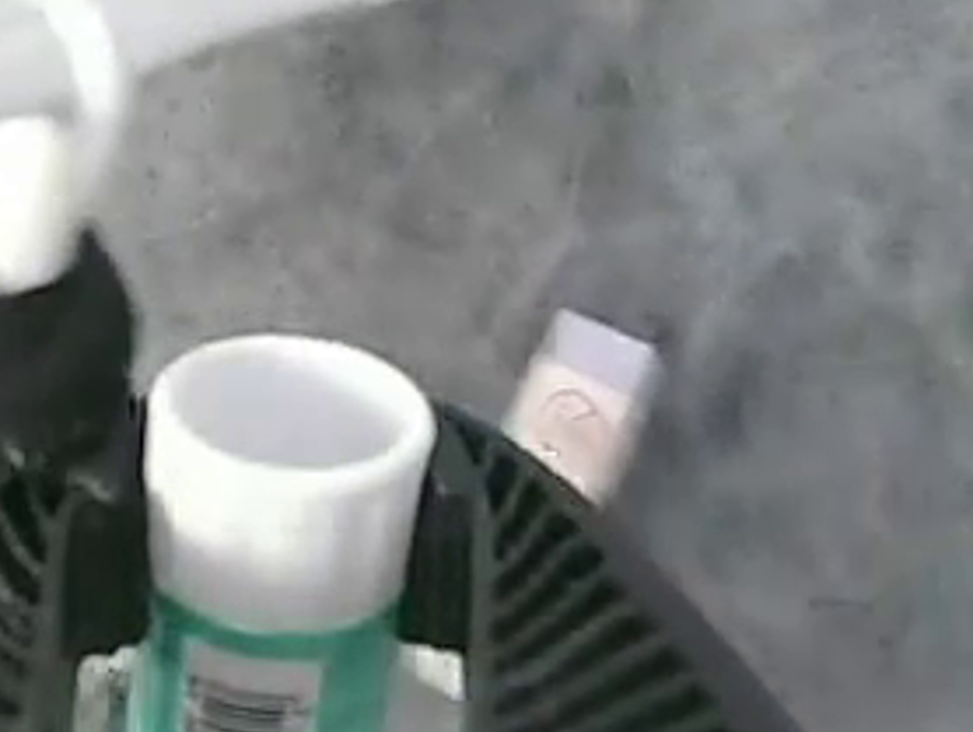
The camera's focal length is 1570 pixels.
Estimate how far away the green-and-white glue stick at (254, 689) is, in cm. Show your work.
Physical span ≈ 2.0 cm
Endpoints: (134, 681), (385, 699)
Apparent span = √((385 − 134)² + (699 − 681)²) = 252 px
Distance from the camera = focal length × physical span / apparent span = 1570 × 2.0 / 252 = 12.5 cm
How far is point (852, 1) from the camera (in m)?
0.278
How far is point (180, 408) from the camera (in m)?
0.122
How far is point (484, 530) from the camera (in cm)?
11.7
